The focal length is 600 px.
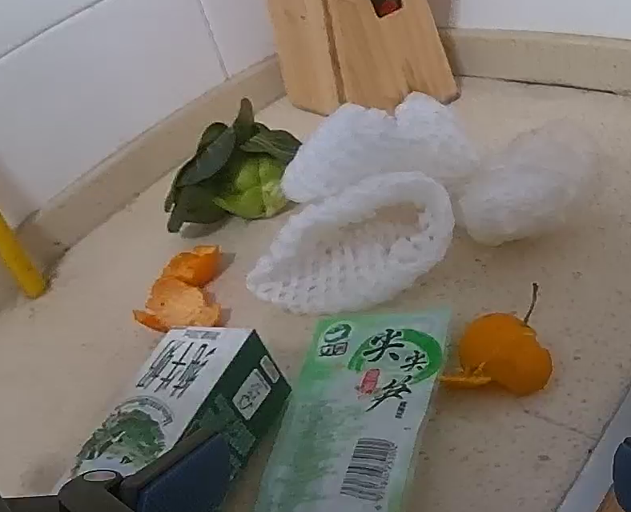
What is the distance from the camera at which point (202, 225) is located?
1.410ft

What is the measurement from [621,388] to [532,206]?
96 mm

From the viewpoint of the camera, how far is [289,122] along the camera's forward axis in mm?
533

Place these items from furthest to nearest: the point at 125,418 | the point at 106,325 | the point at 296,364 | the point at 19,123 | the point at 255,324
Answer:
the point at 19,123
the point at 106,325
the point at 255,324
the point at 296,364
the point at 125,418

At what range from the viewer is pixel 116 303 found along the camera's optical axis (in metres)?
0.387

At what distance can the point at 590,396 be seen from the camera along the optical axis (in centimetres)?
21.2

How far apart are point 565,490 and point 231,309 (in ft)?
0.688

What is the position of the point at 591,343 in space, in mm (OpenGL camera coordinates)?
(116, -37, -233)

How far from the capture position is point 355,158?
0.269 metres

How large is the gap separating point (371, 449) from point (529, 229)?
13.4 cm

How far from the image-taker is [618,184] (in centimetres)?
31.3

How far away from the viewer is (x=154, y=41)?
1.655ft

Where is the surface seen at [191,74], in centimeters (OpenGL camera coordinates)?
(-12.0, 17.0, -53.8)

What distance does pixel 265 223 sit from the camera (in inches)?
15.73

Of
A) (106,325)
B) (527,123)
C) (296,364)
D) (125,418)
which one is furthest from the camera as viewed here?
(527,123)

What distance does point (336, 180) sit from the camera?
0.279 metres

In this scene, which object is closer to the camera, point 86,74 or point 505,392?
point 505,392

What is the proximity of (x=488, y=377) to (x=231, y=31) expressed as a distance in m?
0.449

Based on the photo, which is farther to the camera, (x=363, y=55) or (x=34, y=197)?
(x=34, y=197)

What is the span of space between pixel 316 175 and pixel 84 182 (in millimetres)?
290

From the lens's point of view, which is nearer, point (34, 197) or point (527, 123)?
point (527, 123)

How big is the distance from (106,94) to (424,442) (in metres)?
0.408

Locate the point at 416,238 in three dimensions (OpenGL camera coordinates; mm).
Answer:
(48, 8, -282)
